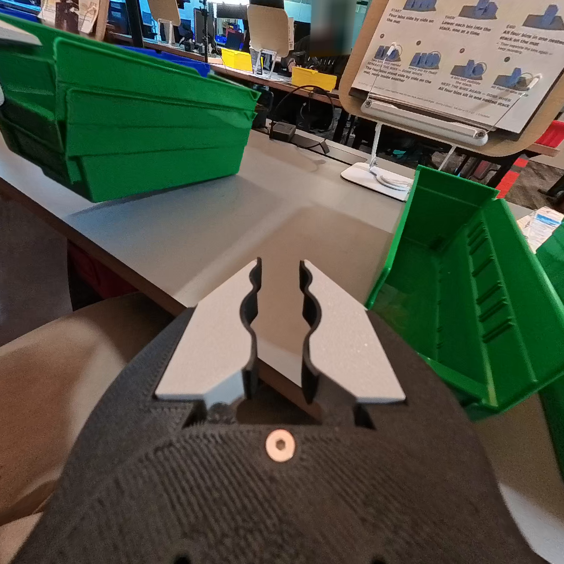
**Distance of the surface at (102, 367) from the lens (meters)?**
0.293 m

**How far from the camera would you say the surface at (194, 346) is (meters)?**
0.077 m

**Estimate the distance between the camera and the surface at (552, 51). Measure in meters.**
0.335 m

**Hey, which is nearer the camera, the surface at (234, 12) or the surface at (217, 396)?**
the surface at (217, 396)

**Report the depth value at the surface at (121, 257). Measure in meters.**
0.251 m

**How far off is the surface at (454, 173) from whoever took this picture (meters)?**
3.570 m

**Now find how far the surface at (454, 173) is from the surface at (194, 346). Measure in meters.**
4.679 m

